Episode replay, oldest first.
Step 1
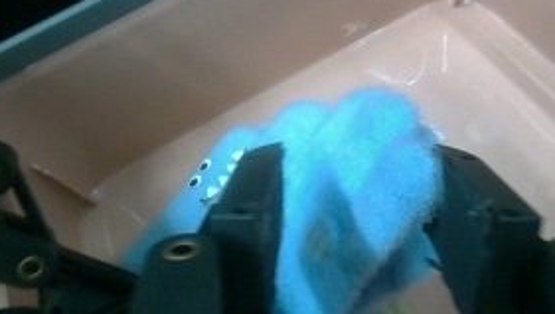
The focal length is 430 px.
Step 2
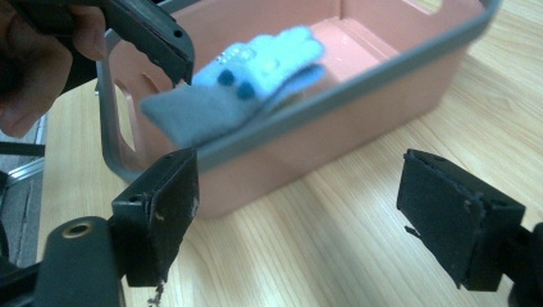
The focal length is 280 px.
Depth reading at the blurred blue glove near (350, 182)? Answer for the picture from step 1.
4.8in.
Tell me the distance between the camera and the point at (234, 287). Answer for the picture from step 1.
3.0in.
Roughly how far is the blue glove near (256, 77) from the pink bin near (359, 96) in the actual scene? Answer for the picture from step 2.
3.1in.
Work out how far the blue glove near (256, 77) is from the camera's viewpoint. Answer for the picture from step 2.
8.1in.
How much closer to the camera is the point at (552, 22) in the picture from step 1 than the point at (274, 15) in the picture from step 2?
4.6in.
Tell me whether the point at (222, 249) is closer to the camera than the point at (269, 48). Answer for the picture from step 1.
Yes.
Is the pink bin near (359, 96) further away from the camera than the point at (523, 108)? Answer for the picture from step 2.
No.
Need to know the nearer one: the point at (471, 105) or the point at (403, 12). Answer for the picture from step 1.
The point at (471, 105).
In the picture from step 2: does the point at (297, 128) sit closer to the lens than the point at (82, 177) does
Yes.
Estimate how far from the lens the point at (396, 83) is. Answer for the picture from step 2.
7.1in.
